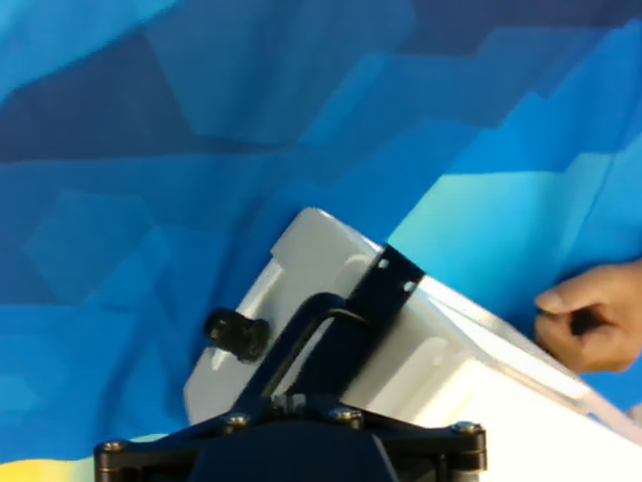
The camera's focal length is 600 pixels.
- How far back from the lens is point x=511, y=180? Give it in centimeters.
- 50.7 centimeters
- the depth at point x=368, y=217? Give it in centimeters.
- 46.1 centimeters
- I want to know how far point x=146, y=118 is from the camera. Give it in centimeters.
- 36.3 centimeters
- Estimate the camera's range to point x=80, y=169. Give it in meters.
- 0.357 meters
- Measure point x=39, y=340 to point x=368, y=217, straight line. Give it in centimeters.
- 24.5 centimeters
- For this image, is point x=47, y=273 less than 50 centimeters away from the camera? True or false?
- true
